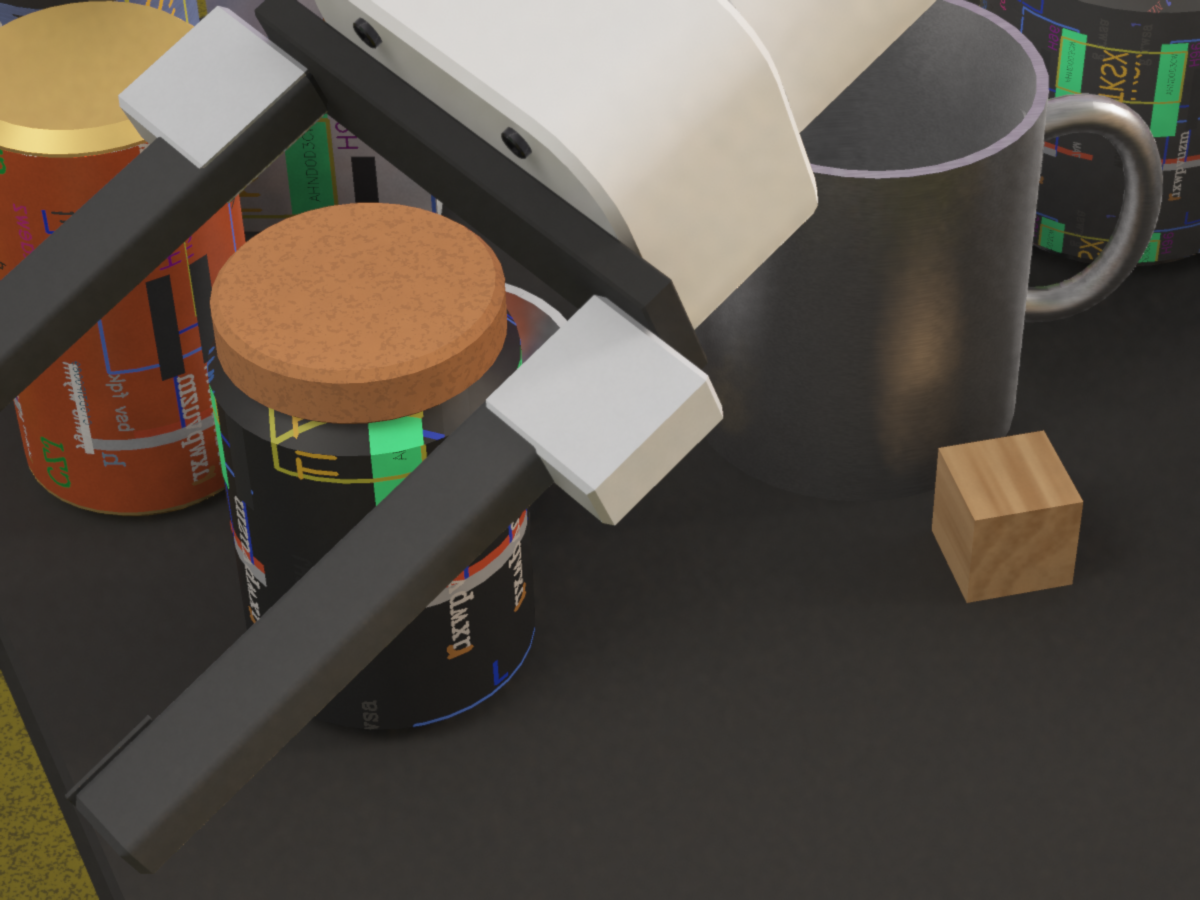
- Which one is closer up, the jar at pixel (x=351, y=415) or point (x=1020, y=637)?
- the jar at pixel (x=351, y=415)
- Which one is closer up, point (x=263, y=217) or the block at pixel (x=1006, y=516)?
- the block at pixel (x=1006, y=516)
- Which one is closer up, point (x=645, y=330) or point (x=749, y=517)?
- point (x=645, y=330)
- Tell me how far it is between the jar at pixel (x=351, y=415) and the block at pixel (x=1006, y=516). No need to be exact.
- 175 millimeters
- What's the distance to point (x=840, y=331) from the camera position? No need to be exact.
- 651 millimeters
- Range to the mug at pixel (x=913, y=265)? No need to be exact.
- 638 millimeters
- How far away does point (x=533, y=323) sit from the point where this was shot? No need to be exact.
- 718 millimeters
